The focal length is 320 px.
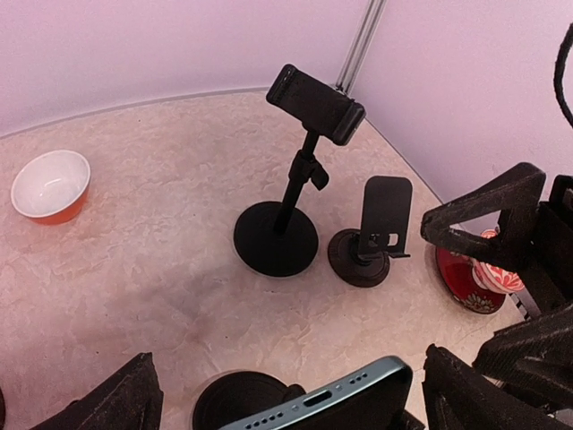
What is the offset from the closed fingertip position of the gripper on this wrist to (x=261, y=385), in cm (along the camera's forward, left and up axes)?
(19.8, 2.7, -12.3)

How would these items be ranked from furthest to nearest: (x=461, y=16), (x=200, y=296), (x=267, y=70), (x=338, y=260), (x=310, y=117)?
(x=267, y=70) → (x=461, y=16) → (x=338, y=260) → (x=200, y=296) → (x=310, y=117)

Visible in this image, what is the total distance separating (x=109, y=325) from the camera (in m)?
0.296

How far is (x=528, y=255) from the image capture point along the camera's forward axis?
0.153m

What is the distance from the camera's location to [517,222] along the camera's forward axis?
0.146m

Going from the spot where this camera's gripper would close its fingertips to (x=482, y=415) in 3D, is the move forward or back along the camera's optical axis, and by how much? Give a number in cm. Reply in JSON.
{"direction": "back", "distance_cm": 3.7}

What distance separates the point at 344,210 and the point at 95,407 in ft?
1.487

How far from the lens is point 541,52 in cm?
36.3

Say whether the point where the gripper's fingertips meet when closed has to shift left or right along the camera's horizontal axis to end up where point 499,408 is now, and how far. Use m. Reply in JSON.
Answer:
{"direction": "right", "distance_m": 0.049}

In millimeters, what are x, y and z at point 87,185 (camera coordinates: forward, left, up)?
(338, 248, 37)

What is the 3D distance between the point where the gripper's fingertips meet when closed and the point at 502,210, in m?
0.144

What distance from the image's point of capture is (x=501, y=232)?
0.154 metres

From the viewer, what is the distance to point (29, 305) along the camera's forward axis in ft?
0.901

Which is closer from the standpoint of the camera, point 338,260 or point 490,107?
point 338,260

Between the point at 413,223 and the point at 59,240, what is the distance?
53.7cm

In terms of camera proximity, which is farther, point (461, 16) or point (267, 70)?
point (267, 70)

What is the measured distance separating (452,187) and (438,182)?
3.9 cm

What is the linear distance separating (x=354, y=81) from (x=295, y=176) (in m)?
0.584

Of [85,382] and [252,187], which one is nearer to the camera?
[85,382]

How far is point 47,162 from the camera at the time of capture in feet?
1.142

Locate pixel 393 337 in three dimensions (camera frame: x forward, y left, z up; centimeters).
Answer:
(36.9, -13.5, -15.5)

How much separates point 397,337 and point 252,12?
2.014 feet

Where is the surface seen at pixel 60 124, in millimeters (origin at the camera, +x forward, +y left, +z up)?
(461, 417, 168)

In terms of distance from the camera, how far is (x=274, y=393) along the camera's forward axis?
0.289m

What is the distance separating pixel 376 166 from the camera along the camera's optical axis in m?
0.581

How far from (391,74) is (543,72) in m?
0.363

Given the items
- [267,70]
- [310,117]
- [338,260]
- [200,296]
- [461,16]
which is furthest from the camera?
[267,70]
